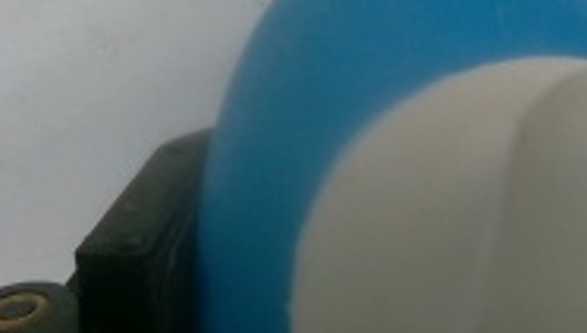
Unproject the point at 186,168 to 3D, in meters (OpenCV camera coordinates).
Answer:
(-0.014, 0.000, 0.092)

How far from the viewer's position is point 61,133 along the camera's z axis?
0.753ft

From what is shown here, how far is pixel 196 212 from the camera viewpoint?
8.4 cm

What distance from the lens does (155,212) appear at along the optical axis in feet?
0.265

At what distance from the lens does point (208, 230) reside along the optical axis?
8.0cm

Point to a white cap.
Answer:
[563,287]

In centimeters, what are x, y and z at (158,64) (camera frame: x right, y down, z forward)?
(-4.4, -3.4, 22.8)

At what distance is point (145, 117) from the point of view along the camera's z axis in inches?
9.02

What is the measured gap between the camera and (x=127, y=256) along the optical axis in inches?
2.86

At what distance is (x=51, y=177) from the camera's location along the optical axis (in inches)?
9.07

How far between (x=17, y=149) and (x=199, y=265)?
0.554 ft

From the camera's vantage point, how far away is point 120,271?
0.073 m
